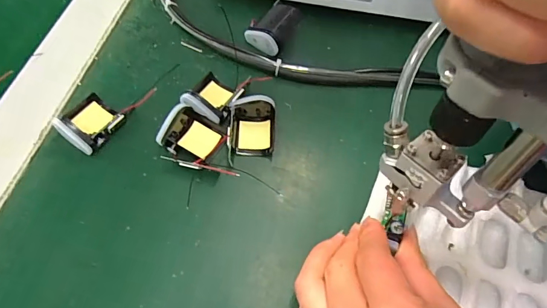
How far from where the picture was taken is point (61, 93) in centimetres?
32.4

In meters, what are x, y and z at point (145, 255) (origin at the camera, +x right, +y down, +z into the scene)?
(-0.085, 0.067, 0.267)

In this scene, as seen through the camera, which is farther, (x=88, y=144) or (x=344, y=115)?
(x=344, y=115)

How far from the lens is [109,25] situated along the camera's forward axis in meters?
0.368

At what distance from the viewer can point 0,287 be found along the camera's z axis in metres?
0.250

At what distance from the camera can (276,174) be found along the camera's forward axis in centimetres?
30.2

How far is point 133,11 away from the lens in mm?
381

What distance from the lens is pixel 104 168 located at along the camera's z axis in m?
0.296

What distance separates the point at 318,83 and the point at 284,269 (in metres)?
0.161

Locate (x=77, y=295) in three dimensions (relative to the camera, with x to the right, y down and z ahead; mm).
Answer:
(-123, 89, 252)

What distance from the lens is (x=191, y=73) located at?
1.134ft

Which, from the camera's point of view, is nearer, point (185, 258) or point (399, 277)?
point (399, 277)

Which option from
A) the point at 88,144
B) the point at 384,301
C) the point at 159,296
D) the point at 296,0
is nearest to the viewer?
the point at 384,301

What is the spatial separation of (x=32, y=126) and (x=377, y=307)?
0.278 metres

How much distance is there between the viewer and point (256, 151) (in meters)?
0.309

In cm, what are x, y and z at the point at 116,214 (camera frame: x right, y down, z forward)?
(-10.9, 4.2, 28.0)

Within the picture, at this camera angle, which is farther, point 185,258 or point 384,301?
point 185,258

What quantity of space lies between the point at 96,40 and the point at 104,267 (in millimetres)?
204

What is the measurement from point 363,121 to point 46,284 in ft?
0.836

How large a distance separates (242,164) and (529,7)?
22.3 cm

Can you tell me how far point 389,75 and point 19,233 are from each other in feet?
0.990

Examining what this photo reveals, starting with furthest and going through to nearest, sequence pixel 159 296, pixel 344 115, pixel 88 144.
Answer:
pixel 344 115
pixel 88 144
pixel 159 296

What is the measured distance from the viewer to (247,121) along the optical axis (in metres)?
0.320
